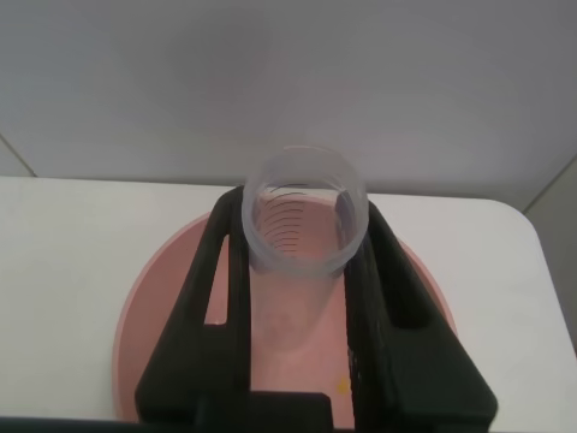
the surface at <19, 344> distance from viewpoint (mm) ... 236
the surface at <84, 122> ↔ the surface at <19, 344> distance (mm) ... 151
the surface at <84, 122> vs the surface at <392, 55> farther ... surface at <84, 122>
Euclidean distance the surface at <220, 339> to the surface at <436, 60> (mm) ... 197
the surface at <220, 339> z-depth (mm) ... 76
